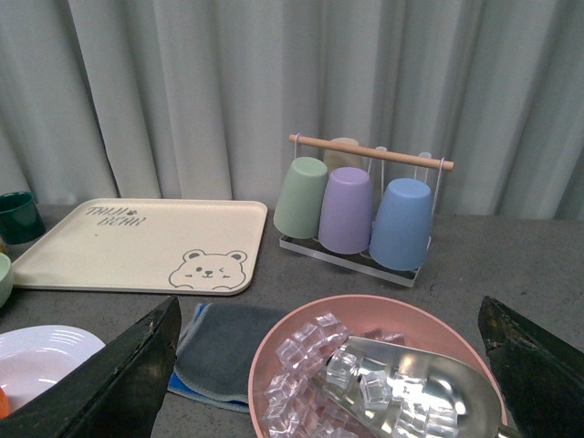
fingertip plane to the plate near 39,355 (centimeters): 20.2
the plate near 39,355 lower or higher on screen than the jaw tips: lower
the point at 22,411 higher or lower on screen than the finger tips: lower
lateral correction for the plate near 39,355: left
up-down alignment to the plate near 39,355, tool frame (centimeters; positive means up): -26.6
